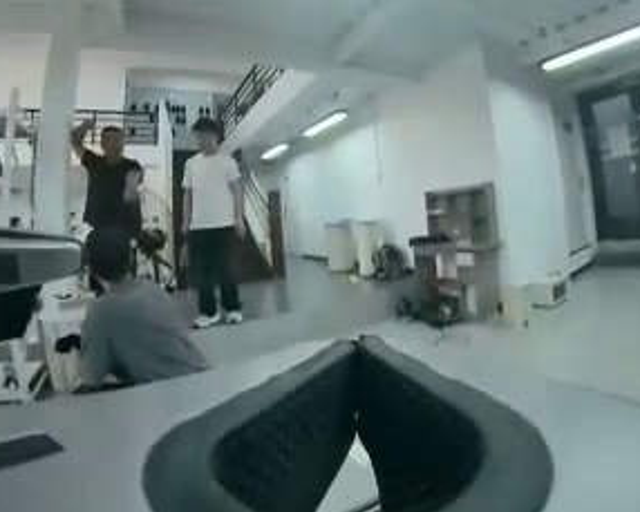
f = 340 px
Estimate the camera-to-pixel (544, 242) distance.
3.27 m.
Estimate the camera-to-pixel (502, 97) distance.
2.85 m.
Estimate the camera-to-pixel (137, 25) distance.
2.18 m.
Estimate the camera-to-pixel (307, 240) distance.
6.79 m.
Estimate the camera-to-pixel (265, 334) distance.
3.03 m.
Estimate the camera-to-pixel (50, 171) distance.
2.14 m.
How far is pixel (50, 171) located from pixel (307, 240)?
4.97 m.
